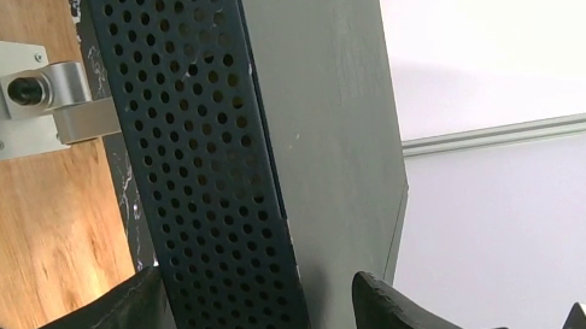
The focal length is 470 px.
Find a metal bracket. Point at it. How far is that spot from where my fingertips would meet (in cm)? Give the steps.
Where the fingertips would meet: at (259, 279), depth ≈ 14.9 cm
Metal bracket: at (35, 106), depth ≈ 39.3 cm
Ahead = object depth - fingertip depth = 39.3 - 14.9 = 24.4 cm
Right of the fingertips ≈ -19.2 cm
Down from the fingertips ≈ -11.4 cm
Distance = sqrt(ahead^2 + right^2 + down^2) = sqrt(24.4^2 + (-19.2)^2 + (-11.4)^2) = 33.1 cm
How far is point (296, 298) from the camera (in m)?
0.13
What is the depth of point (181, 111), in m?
0.12
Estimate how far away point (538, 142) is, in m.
0.94
